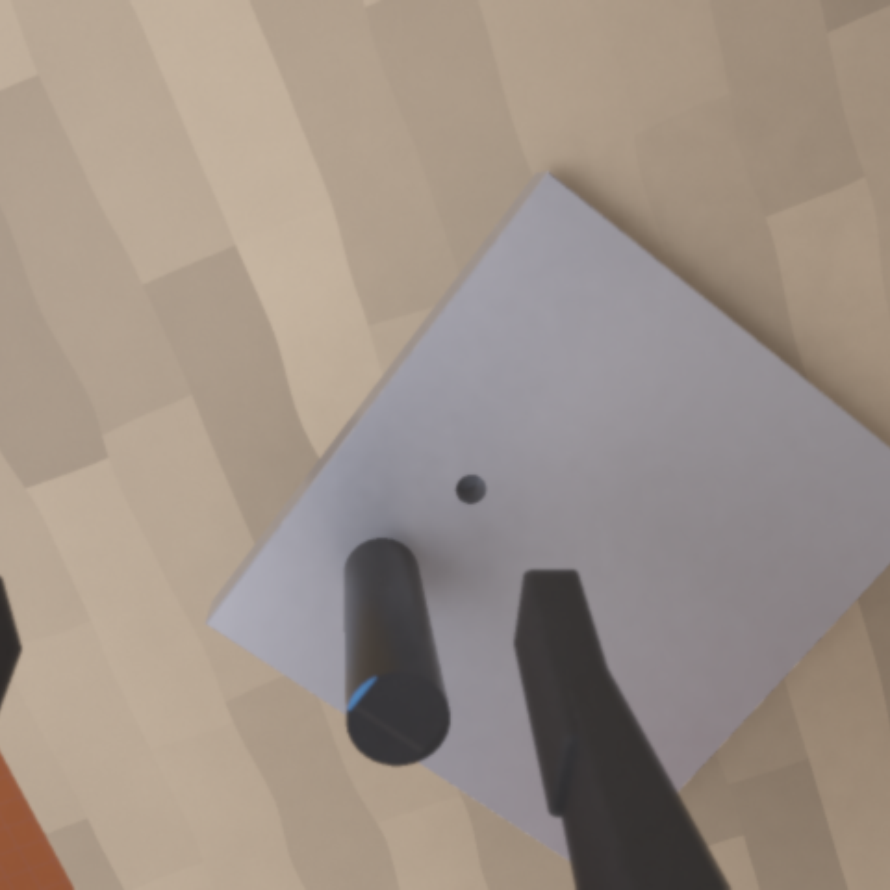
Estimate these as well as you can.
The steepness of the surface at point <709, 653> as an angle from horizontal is 0 degrees.
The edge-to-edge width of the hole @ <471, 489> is 0.7 centimeters.
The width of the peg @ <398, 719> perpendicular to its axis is 1.7 centimeters.
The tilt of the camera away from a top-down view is 16 degrees.
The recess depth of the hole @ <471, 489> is 1.1 centimeters.
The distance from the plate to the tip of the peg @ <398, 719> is 6.3 centimeters.
